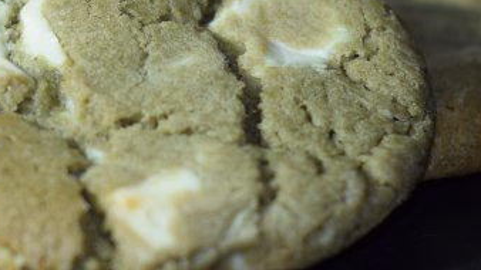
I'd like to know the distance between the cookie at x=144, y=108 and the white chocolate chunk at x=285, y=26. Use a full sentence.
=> As the crow flies, the cookie at x=144, y=108 to the white chocolate chunk at x=285, y=26 is 3.0 cm.
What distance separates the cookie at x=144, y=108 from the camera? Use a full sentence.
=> From where the picture was taken, the cookie at x=144, y=108 is about 28.4 cm away.
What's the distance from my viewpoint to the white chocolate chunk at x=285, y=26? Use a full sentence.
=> Relative to the camera, the white chocolate chunk at x=285, y=26 sits at a depth of 30.1 cm.
